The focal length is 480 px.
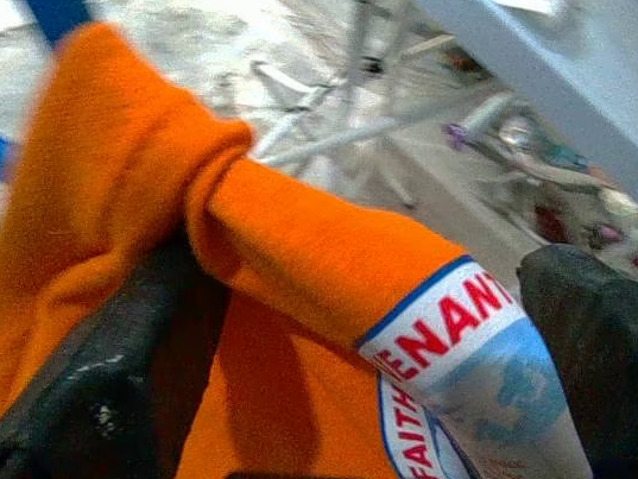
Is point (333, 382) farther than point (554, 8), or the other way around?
point (554, 8)

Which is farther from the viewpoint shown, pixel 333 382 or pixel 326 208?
pixel 333 382

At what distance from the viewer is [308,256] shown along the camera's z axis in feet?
0.233

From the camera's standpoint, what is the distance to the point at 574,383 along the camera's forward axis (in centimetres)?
7.5

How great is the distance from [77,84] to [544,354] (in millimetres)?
87

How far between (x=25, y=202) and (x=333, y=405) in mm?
77

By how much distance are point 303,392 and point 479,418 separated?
0.046 metres

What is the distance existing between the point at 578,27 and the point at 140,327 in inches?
23.94

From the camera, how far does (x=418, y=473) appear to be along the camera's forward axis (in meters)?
0.101

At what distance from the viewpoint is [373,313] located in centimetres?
7.0

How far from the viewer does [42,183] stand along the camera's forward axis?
0.285 ft

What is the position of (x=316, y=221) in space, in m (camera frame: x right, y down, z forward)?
(0.000, -0.003, 0.073)

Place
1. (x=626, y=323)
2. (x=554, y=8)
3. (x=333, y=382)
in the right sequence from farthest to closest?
(x=554, y=8) → (x=333, y=382) → (x=626, y=323)

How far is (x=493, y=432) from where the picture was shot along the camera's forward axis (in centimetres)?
8.0

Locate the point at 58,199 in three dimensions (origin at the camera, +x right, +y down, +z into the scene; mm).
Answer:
(-47, -7, 88)

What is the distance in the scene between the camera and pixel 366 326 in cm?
7.1

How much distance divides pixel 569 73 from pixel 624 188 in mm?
129

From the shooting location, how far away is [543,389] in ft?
0.254

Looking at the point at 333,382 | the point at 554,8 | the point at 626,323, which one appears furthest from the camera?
the point at 554,8

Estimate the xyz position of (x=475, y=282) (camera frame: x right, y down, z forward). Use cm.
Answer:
(2.5, 0.7, 7.6)

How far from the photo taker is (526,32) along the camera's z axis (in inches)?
16.61

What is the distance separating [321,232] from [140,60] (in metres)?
0.042

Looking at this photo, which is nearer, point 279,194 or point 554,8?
point 279,194
